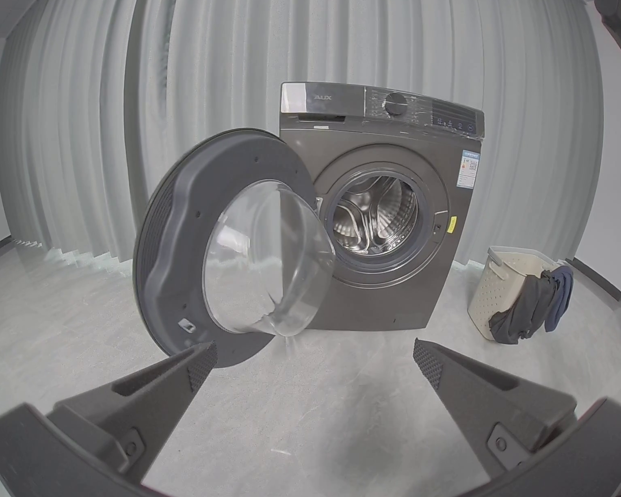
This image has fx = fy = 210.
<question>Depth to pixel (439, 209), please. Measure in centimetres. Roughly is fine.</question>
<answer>58</answer>
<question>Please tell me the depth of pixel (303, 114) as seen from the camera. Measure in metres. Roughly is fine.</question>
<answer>0.48</answer>
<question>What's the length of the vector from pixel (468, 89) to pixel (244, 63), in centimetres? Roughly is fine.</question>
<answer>121</answer>
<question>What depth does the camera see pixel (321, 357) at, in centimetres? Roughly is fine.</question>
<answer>71</answer>
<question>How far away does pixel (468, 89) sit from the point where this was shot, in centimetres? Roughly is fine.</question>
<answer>81</answer>
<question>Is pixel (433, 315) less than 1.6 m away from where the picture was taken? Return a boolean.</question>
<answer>True</answer>
